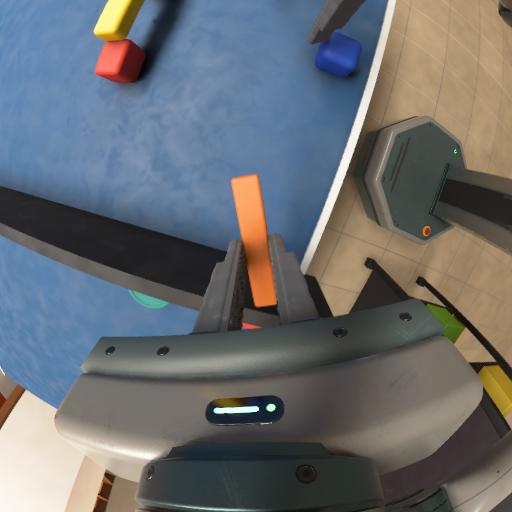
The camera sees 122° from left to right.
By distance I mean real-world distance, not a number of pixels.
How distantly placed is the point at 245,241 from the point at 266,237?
0.02 m

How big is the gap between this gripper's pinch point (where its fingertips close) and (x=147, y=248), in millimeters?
164

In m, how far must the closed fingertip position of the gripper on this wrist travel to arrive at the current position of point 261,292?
0.04

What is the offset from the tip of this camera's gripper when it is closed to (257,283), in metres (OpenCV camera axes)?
(0.000, 0.030, 0.004)

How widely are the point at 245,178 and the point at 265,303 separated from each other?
0.11 m

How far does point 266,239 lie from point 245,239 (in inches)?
0.68

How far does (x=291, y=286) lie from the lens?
119mm

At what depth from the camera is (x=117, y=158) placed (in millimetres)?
298

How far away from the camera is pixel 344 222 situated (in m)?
1.14

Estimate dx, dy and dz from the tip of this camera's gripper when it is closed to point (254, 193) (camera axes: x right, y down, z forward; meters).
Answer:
(-0.002, -0.043, -0.027)

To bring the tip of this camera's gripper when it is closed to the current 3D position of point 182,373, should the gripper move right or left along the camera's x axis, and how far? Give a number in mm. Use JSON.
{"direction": "left", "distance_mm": 23}

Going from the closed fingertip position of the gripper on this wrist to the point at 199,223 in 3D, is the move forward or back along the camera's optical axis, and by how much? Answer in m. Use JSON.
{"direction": "forward", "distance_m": 0.133}

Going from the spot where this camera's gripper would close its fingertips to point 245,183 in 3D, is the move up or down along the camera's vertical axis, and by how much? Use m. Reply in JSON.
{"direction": "up", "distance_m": 0.050}

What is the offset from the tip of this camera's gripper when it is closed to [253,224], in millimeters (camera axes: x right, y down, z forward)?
(-3, -20, -17)

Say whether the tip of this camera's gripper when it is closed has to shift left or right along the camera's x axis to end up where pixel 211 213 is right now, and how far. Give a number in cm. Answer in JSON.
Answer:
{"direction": "left", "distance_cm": 6.5}

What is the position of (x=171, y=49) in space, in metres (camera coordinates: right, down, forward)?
(-0.120, -0.293, 0.236)

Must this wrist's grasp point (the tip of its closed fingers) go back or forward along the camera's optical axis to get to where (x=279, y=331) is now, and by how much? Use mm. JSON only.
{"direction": "back", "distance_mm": 133}

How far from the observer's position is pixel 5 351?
52.0 cm

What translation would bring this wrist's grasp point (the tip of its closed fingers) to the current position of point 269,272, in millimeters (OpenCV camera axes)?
(10, 20, 0)

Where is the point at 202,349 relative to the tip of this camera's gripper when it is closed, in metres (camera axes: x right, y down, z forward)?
(-0.019, 0.036, -0.136)
